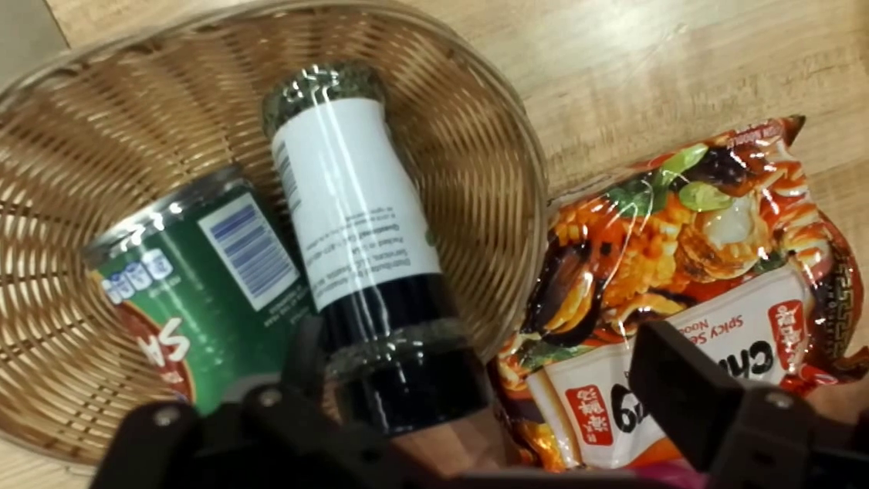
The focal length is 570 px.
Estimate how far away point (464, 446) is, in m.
0.280
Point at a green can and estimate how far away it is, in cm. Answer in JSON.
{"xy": [194, 270], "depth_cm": 18.0}
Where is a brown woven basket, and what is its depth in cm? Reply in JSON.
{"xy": [133, 116], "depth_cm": 20.9}
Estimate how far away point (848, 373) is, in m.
0.249
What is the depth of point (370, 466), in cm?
8.7
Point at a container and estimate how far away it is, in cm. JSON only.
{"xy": [404, 368], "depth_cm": 16.6}
